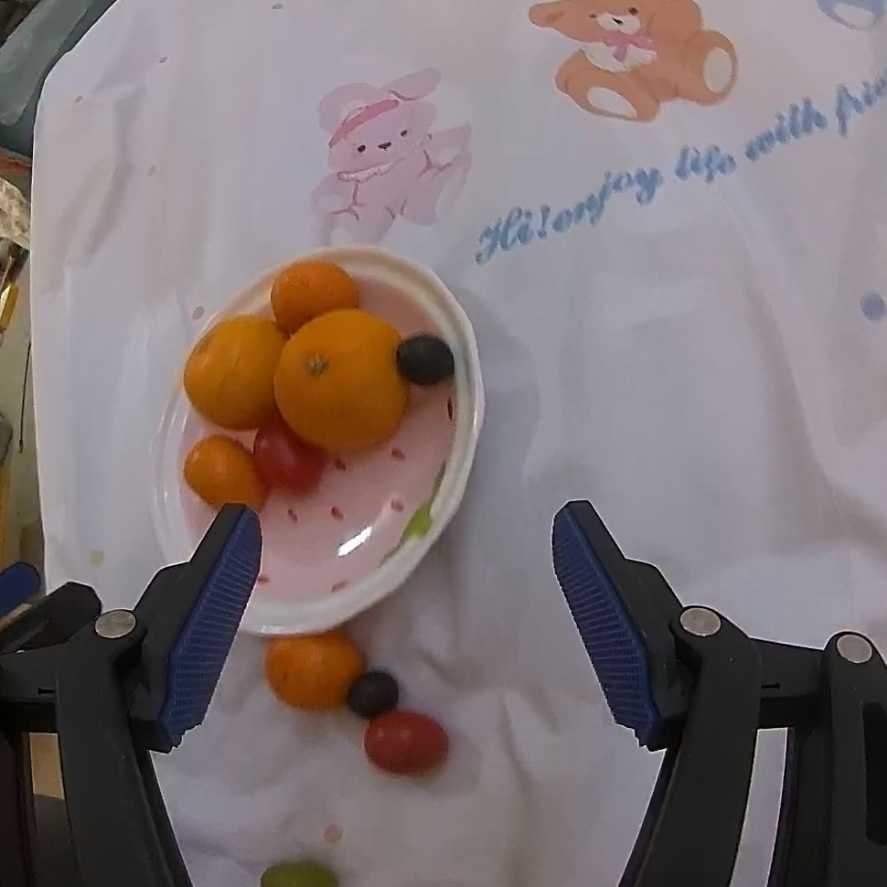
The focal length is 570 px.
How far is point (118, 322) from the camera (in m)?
0.385
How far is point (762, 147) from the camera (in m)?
0.204
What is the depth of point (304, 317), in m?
0.270
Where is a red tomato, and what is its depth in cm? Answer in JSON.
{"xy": [287, 464], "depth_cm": 25.7}
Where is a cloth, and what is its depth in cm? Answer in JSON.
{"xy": [805, 291], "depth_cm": 17.6}
